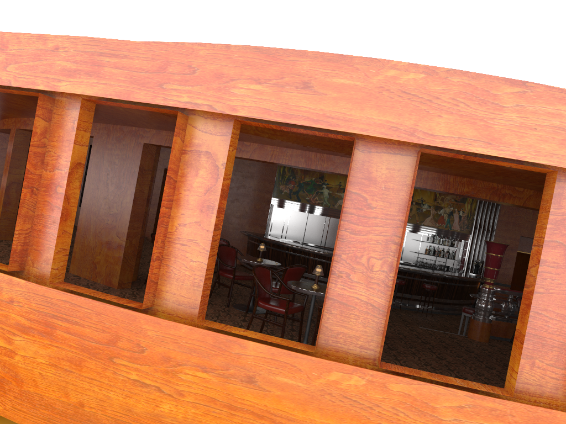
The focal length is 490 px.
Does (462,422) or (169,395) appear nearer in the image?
(462,422)

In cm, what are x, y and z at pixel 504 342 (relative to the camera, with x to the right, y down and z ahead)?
(371, 207, 820)

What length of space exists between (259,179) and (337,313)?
11.9m

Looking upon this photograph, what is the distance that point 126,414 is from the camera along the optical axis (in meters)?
3.44

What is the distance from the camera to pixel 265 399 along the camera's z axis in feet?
10.6

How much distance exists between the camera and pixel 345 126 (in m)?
3.15

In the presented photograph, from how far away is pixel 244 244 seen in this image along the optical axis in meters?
15.0

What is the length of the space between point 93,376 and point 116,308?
53 cm

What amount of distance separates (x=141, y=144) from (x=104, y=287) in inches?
79.9

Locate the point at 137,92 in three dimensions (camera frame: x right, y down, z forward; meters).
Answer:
(-1.04, -0.91, 3.51)

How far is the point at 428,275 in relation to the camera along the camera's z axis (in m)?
12.5

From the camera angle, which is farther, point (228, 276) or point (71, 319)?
point (228, 276)

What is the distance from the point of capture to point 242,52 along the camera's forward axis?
10.8ft

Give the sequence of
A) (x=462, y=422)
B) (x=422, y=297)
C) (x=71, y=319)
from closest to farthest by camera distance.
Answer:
(x=462, y=422) → (x=71, y=319) → (x=422, y=297)

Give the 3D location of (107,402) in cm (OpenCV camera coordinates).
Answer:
(-125, 131, 349)

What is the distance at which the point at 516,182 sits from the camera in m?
5.24

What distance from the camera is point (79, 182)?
152 inches

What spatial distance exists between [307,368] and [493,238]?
13209 mm

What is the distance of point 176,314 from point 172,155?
1.16 metres

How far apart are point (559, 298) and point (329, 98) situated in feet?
6.51

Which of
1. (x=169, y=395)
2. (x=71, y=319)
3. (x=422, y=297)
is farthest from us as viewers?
(x=422, y=297)

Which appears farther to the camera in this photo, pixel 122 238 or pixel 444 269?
pixel 444 269

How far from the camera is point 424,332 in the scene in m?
7.82
